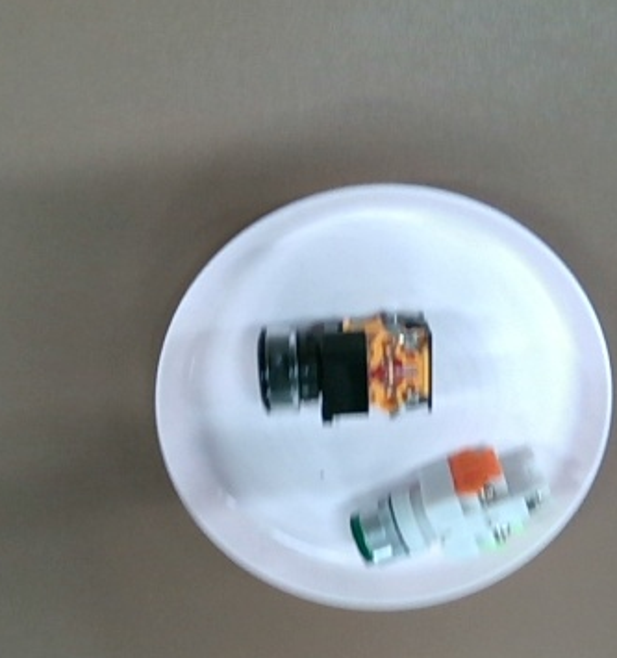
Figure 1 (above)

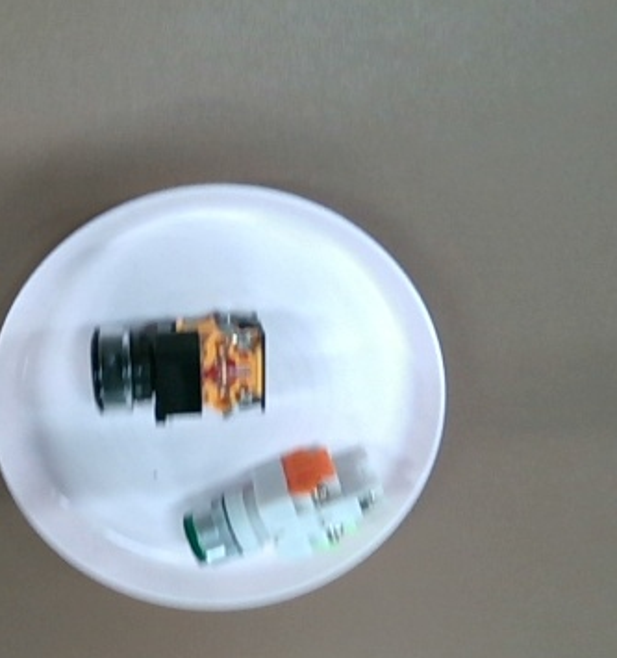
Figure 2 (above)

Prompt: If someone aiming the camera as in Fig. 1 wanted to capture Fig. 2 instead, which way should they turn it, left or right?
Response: right

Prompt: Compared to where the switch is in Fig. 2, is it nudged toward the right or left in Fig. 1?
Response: right

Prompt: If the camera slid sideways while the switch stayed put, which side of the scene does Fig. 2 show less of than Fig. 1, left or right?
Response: left

